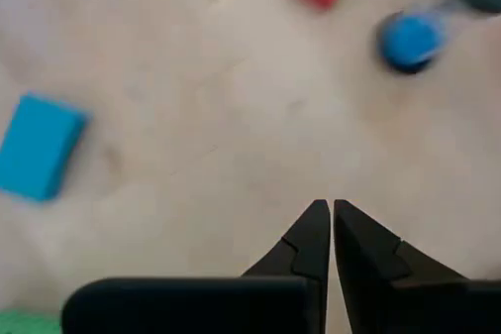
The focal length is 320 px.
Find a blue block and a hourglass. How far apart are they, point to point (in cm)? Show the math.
Blue block: pixel (35, 161), depth ≈ 19.7 cm
Hourglass: pixel (407, 40), depth ≈ 21.4 cm
Difference across the image ≈ 25.0 cm
Depth difference = 21.4 − 19.7 = 1.7 cm
Distance = √(difference across the image² + depth difference²) = √(25.0² + 1.7²) = 25.1 cm
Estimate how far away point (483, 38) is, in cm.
24.0
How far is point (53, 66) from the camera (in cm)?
21.5
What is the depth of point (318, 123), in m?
0.229
